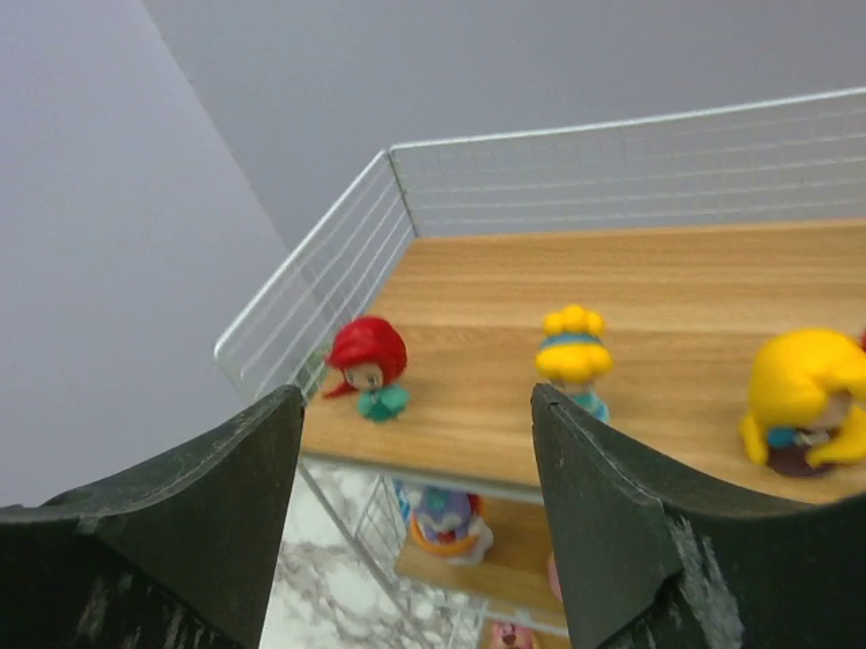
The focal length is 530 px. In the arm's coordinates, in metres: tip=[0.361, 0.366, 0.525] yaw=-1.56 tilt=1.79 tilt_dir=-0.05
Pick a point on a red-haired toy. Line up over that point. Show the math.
Red-haired toy: pixel (368, 365)
Going straight down, the gripper lands at: (484, 556)
Offset right in the picture ≈ -0.038 m
Offset up in the picture ≈ 0.075 m
Picture right, in the arm's axes = (cos(yaw), sin(yaw)) = (cos(-1.56), sin(-1.56)) = (0.011, -1.000)
Picture up, in the arm's axes = (-sin(yaw), cos(yaw)) = (1.000, 0.011)
Move = offset right × picture right + offset up × picture up = -0.038 × (0.011, -1.000) + 0.075 × (1.000, 0.011) = (0.075, 0.039) m
Goal = tip + move = (0.361, 0.366) + (0.075, 0.039) = (0.436, 0.405) m
Distance to move = √(0.075² + 0.039²) = 0.085 m
Lined up to begin with (within 0.02 m)? 0.085 ≥ 0.02, so no
